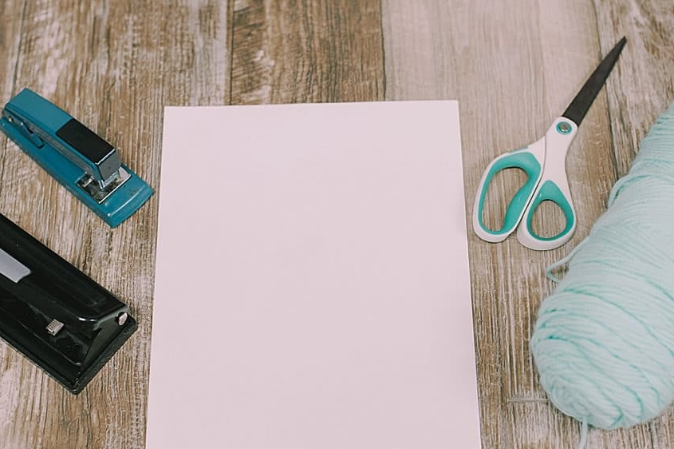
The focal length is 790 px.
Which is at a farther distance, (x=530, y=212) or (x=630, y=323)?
(x=530, y=212)

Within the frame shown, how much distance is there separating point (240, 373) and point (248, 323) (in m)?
0.05

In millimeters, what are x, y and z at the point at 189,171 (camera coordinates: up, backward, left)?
(54, -812, 152)

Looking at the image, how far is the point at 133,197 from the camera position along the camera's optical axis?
2.56ft

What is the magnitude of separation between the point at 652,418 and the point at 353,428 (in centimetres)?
26

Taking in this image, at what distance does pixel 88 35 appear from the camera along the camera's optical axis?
0.87 meters

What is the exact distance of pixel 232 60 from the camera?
2.83ft

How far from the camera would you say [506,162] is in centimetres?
78

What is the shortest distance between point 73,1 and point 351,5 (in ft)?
1.03

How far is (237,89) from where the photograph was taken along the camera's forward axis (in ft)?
2.79

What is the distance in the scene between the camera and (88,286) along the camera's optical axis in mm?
727

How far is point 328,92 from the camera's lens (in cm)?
85

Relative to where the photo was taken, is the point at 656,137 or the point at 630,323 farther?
the point at 656,137

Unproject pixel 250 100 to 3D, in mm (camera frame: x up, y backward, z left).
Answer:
(132, -845, 93)

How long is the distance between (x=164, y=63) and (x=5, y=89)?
0.17 meters

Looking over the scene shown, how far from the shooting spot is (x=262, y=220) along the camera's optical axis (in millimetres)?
791

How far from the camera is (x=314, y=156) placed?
817 millimetres

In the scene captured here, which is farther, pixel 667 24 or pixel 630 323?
pixel 667 24

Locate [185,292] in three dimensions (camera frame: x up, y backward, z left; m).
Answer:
(-0.07, -0.77, 0.15)

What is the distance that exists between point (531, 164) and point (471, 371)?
0.21 meters

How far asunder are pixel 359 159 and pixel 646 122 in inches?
11.8
